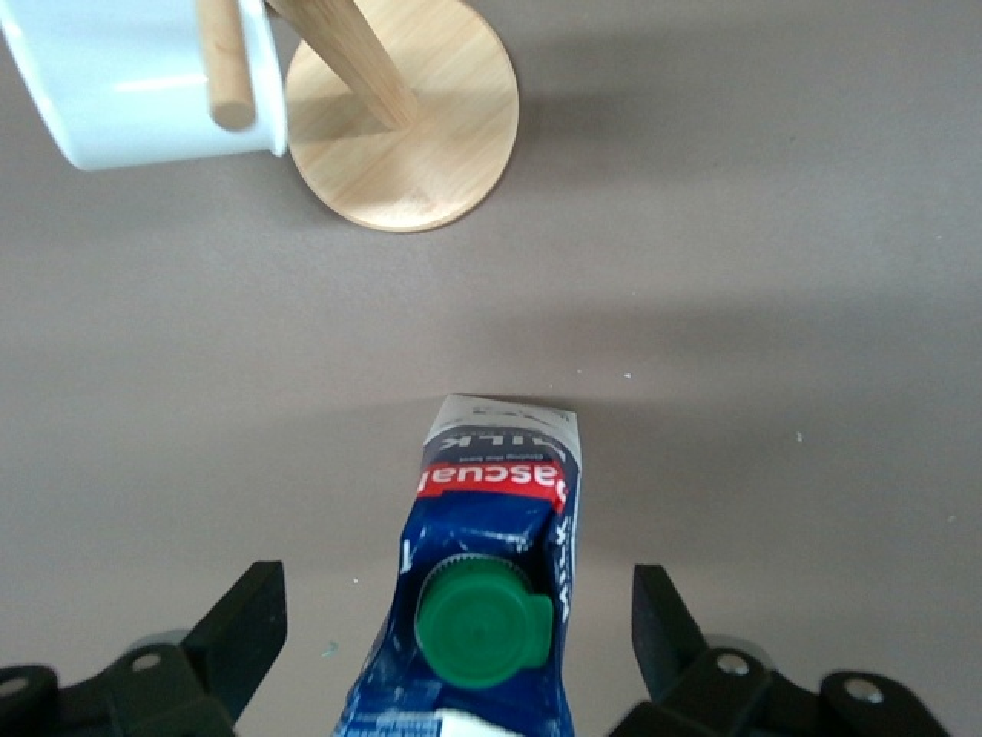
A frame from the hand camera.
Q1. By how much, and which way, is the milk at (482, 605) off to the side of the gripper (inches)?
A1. right 0.3

